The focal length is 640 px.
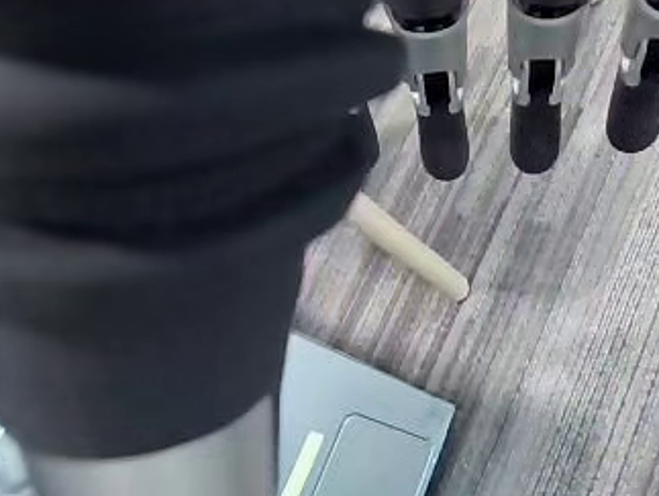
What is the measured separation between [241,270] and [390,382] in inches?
12.16

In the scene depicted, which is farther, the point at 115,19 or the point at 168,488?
the point at 168,488

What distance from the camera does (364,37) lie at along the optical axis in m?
0.054

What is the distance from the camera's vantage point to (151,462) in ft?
0.229

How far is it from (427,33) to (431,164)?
0.233ft

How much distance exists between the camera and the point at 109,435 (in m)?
0.066

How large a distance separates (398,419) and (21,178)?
0.332 m

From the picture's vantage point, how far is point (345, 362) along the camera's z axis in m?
0.329

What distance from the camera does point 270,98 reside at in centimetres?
4.9

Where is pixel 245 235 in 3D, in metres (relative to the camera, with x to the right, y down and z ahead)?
(-0.007, -0.001, 0.054)

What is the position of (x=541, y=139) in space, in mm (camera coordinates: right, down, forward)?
(59, -30, 173)

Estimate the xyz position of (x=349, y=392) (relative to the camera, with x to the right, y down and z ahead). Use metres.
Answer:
(0.011, 0.075, 0.333)

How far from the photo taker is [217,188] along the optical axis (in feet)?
0.168

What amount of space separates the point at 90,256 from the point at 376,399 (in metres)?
0.308

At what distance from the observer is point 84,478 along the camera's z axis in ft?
0.233

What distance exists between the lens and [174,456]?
0.070m

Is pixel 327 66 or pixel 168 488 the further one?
pixel 168 488

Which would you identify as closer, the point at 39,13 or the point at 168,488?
the point at 39,13

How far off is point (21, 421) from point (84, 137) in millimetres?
35

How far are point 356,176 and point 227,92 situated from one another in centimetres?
1.8

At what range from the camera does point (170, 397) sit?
6.3 centimetres
